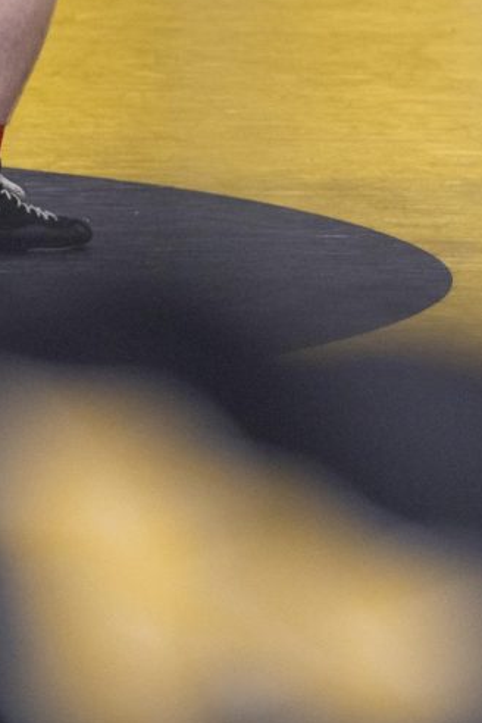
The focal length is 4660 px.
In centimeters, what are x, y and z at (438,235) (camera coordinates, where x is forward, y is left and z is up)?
(721, -31, 19)

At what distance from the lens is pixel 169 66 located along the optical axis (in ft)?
30.1

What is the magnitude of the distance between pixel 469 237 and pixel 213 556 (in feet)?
8.04

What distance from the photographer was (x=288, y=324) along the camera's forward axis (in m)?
6.33

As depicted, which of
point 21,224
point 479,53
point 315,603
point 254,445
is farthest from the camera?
point 479,53

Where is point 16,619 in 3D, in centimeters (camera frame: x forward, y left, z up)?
(448, 21, -25)

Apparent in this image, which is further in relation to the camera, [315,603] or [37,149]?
[37,149]

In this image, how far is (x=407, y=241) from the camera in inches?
281

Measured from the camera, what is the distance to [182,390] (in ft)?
19.0

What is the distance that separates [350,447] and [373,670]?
1152 mm

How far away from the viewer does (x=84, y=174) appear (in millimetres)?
7799

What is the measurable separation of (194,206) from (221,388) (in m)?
1.66

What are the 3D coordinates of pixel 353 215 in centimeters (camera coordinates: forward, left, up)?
(741, -18, 23)

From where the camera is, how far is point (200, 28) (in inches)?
386

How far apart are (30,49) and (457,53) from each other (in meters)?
2.71

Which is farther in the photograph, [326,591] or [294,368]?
[294,368]

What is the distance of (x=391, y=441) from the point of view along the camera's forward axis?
547 cm

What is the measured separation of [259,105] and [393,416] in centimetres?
313

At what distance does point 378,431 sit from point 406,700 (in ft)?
4.52

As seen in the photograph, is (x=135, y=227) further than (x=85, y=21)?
No

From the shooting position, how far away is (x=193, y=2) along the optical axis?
33.6 feet

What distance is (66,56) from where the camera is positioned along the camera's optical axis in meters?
9.32

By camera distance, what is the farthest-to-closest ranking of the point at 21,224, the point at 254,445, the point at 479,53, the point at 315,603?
the point at 479,53 → the point at 21,224 → the point at 254,445 → the point at 315,603
